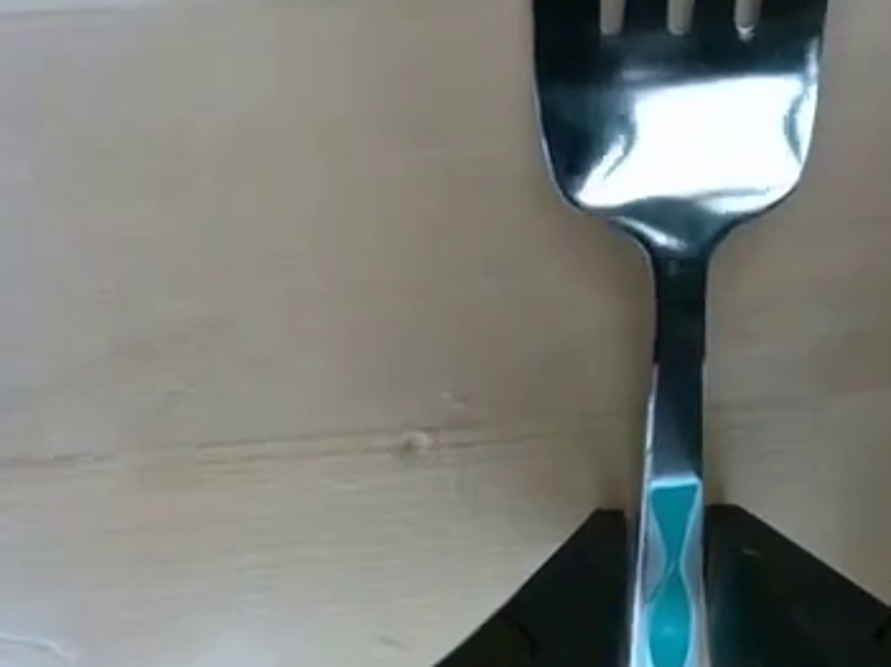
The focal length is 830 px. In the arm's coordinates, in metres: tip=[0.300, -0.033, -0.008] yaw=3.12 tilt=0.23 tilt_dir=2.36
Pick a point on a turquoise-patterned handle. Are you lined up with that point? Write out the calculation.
Turquoise-patterned handle: pixel (668, 556)
Spot straight below the gripper: (646, 542)
Offset right in the image ~ 0.003 m
Offset up in the image ~ -0.001 m
Image right, in the arm's axes = (cos(yaw), sin(yaw)) = (cos(3.12), sin(3.12)) = (-1.000, 0.022)
Image up, in the arm's axes = (-sin(yaw), cos(yaw)) = (-0.022, -1.000)
Move = offset right * image right + offset up * image up = 0.003 * (-1.000, 0.022) + (-0.001) * (-0.022, -1.000) = (-0.003, 0.001) m
Goal = tip + move = (0.300, -0.033) + (-0.003, 0.001) = (0.297, -0.032) m
Distance to move = sqrt((-0.003)**2 + 0.001**2) = 0.003 m
Lined up (within 0.02 m)? 0.003 < 0.02, so yes
